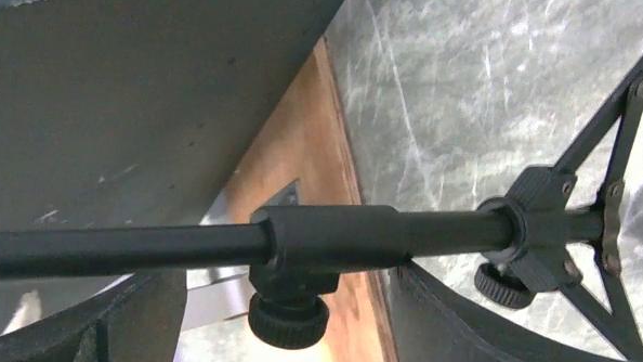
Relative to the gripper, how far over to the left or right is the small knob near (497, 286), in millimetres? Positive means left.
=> -76
